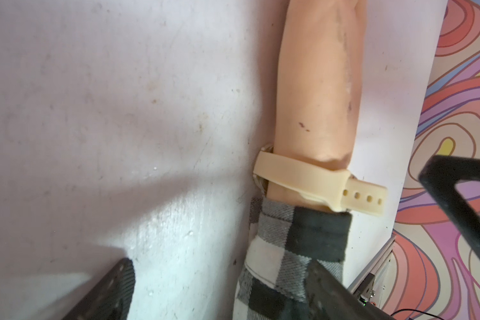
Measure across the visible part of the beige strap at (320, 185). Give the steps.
Physical size: about 7.5 cm
Opposite edges: (253, 171), (385, 200)
Apparent size = sqrt((385 - 253)^2 + (200 - 171)^2) = 135 px
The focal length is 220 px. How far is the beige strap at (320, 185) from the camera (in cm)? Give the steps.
Distance = focal length * physical size / apparent size = 220 * 7.5 / 135 = 12.2 cm
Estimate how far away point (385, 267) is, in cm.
56.5
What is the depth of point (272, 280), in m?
0.12
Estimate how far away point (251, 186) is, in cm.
14.1
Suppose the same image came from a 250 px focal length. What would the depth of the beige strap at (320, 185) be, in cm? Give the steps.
Distance = focal length * physical size / apparent size = 250 * 7.5 / 135 = 13.9 cm
